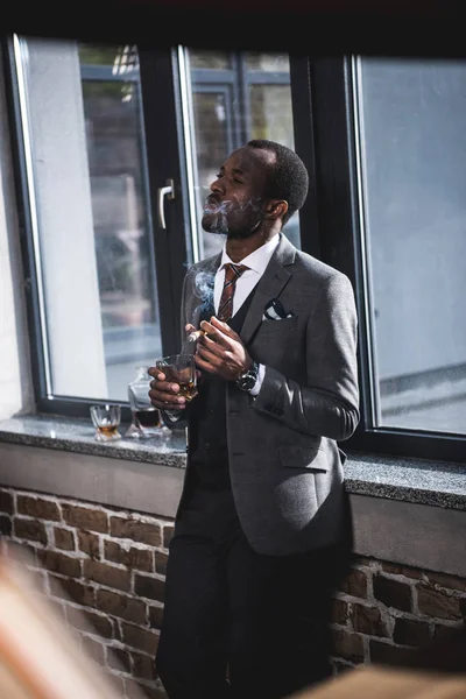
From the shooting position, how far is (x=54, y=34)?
0.67ft

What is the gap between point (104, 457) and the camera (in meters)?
3.04

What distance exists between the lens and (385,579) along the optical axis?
2295 mm

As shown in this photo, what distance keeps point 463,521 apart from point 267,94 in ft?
5.07

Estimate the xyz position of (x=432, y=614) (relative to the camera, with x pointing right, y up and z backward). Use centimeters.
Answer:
(53, -70, -220)

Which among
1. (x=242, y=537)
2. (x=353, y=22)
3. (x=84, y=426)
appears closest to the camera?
(x=353, y=22)

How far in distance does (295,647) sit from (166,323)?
1.36 m

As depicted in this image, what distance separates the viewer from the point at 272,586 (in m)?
2.13

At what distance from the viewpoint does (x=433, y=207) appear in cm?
238

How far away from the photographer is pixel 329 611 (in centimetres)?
241

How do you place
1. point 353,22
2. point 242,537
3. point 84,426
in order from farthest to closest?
point 84,426 → point 242,537 → point 353,22

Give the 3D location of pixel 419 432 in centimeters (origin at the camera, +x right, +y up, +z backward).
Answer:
(55, -25, -247)

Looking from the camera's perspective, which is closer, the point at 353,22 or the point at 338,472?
the point at 353,22

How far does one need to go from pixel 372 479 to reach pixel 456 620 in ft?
1.35

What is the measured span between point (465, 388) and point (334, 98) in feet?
3.13

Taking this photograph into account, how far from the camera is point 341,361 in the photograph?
2039 millimetres

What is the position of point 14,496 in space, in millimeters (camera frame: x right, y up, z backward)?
(-910, -614, -3475)

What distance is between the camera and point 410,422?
8.21 ft

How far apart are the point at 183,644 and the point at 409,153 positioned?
4.97 feet

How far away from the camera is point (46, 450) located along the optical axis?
3262 mm

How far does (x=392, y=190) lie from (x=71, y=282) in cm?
163

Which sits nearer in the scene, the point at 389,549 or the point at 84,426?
the point at 389,549

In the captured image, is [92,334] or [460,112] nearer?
[460,112]
